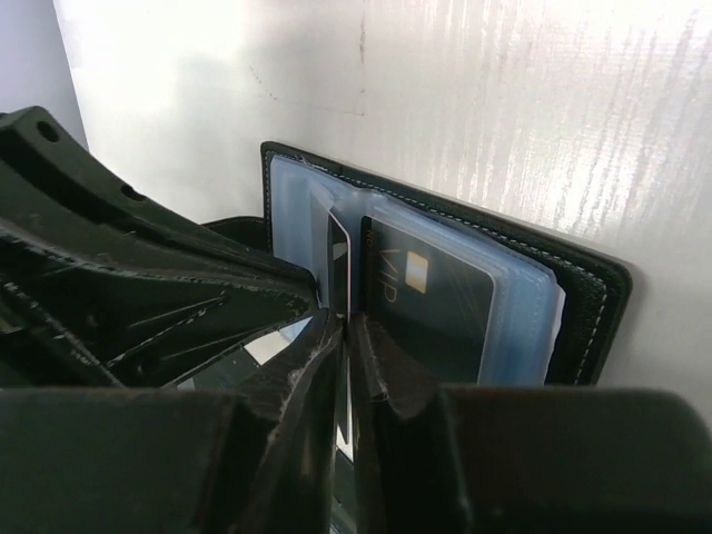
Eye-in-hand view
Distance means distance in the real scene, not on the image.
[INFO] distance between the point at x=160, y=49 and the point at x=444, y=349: 27 centimetres
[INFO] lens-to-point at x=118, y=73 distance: 38 centimetres
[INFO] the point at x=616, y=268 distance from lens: 9 centimetres
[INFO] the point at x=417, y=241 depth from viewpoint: 13 centimetres
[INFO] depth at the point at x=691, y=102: 8 centimetres
